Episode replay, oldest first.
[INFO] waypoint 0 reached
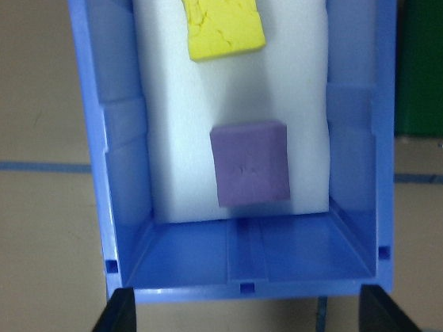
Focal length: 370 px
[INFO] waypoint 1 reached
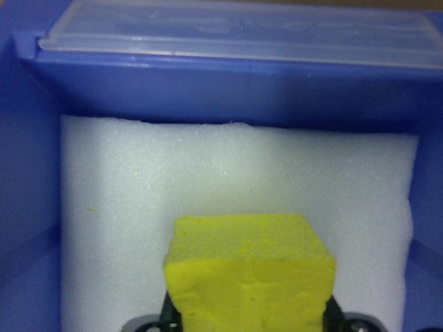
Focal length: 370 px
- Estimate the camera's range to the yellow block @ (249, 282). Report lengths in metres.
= 0.125
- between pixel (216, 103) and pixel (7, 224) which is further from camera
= pixel (216, 103)
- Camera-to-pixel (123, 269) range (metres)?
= 0.183
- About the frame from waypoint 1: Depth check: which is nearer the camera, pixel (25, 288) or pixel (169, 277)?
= pixel (169, 277)
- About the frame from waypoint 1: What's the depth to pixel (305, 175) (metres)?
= 0.178
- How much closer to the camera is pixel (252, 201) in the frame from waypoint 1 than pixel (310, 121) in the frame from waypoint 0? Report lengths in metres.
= 0.163
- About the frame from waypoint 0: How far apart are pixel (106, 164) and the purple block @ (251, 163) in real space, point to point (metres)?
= 0.111
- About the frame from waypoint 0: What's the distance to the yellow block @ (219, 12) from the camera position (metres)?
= 0.273
